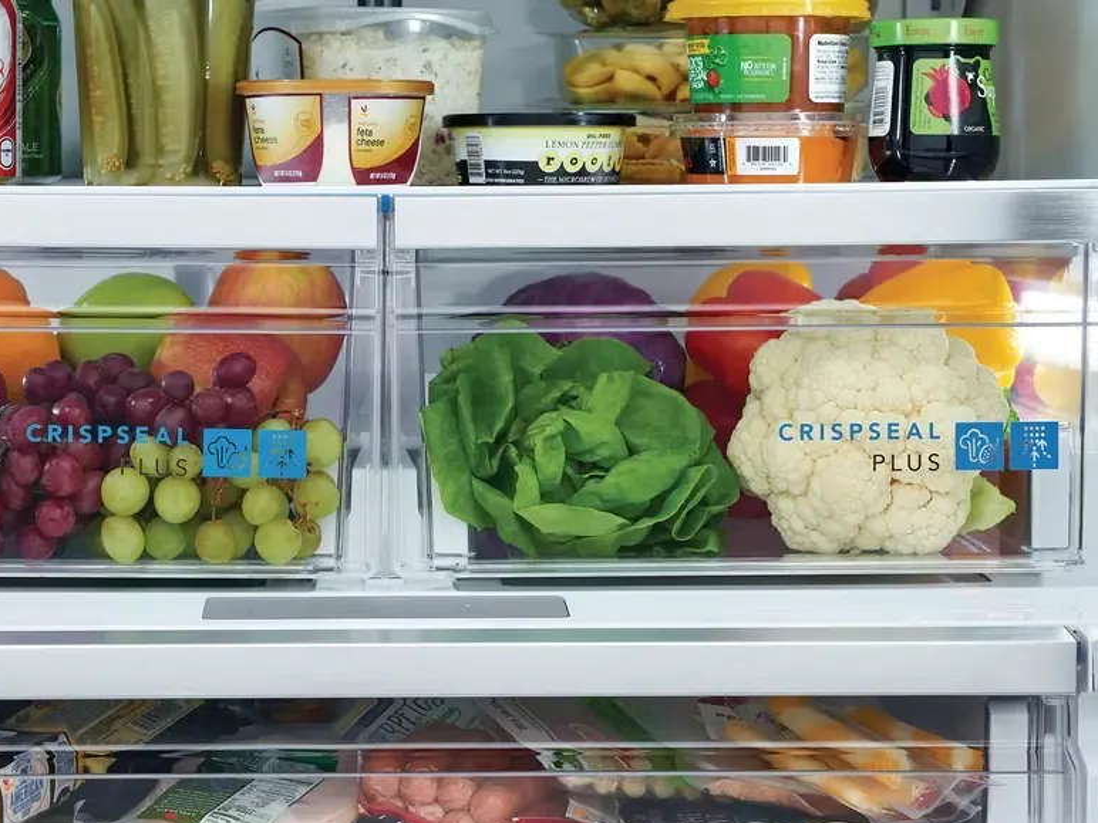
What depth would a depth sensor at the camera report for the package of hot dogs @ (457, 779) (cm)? 128 centimetres
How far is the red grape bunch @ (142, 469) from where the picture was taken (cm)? 130 centimetres
